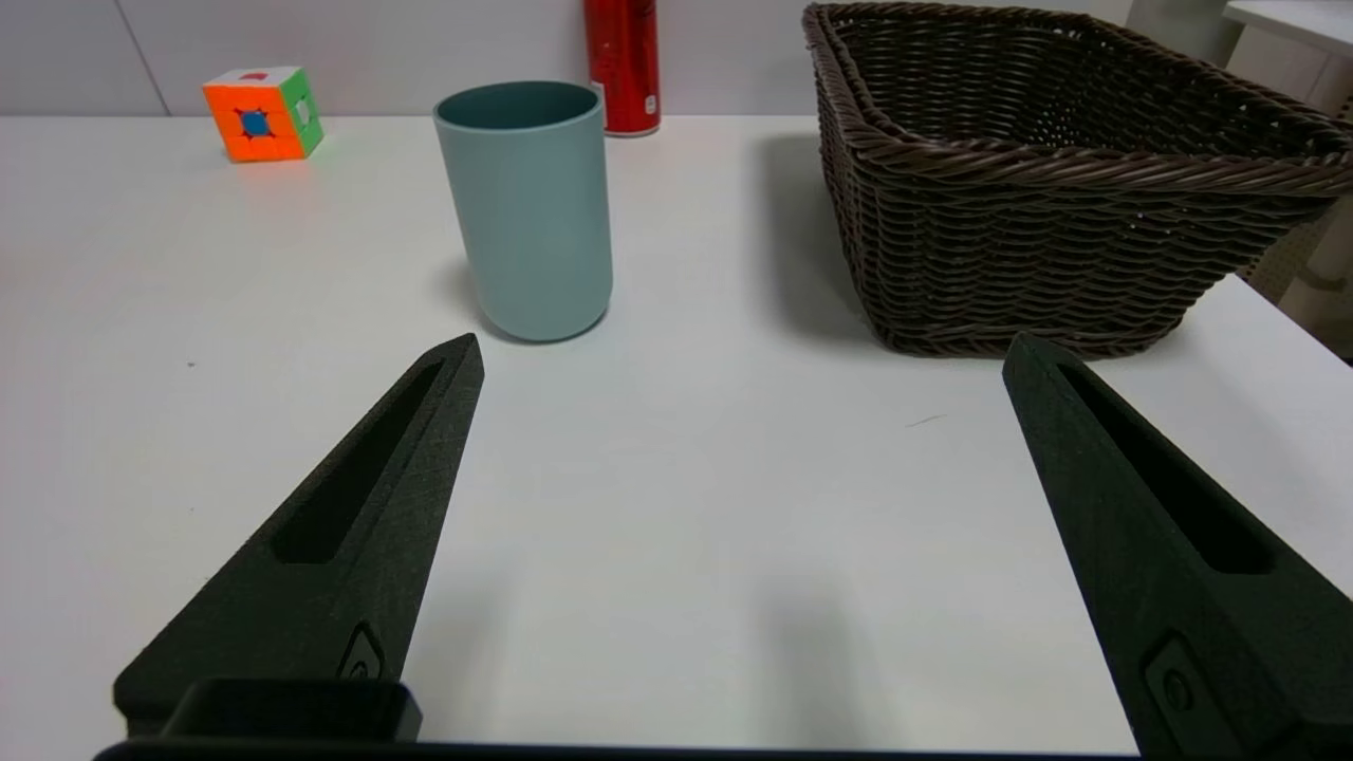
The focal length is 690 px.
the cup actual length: 4.7 inches
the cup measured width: 2.6 inches
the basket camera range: 10.0 inches
